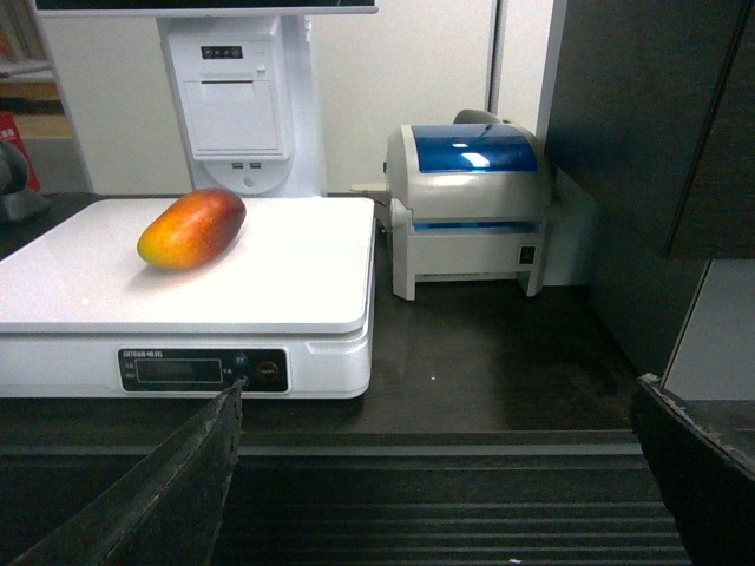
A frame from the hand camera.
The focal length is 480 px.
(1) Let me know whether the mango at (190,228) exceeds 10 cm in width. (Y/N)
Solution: N
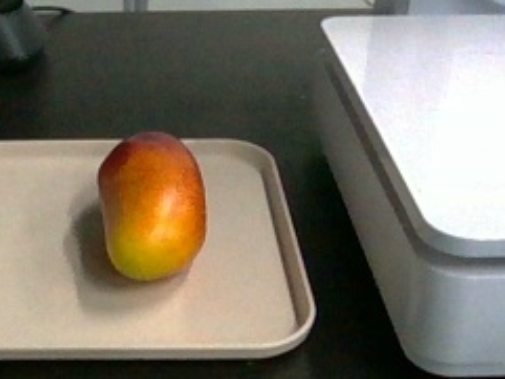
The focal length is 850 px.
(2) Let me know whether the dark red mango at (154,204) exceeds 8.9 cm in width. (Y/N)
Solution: N
